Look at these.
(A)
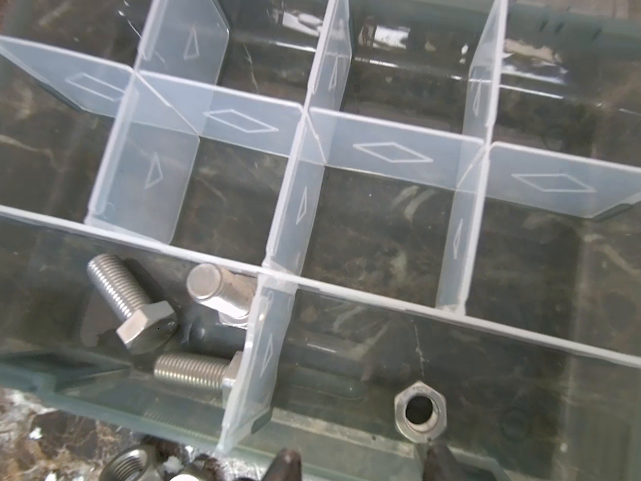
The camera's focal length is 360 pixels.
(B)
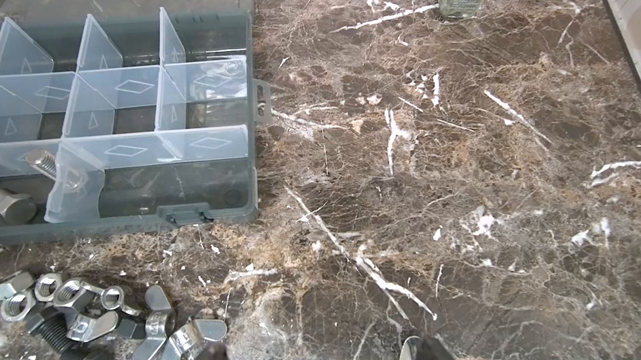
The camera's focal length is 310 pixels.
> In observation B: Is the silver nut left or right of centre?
Left
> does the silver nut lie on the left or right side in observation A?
Right
